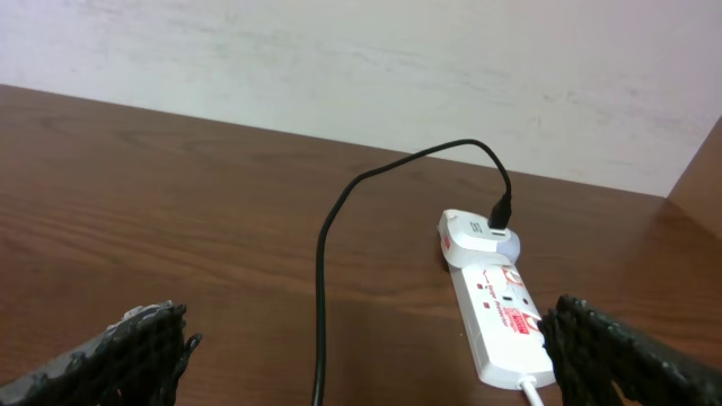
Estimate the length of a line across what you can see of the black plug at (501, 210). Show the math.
Real size ≈ 3.6 cm
Endpoints: (495, 228), (508, 194)
Apparent size = √((508 − 495)² + (228 − 194)²) = 36 px
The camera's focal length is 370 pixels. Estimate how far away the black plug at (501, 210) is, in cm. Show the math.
Depth = focal length × real size / apparent size = 370 × 3.6 / 36 = 37.0 cm
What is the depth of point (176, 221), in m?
0.374
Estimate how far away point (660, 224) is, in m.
0.556
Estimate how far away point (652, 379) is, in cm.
6.4
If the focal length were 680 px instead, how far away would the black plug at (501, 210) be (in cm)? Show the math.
Depth = focal length × real size / apparent size = 680 × 3.6 / 36 = 68.0 cm
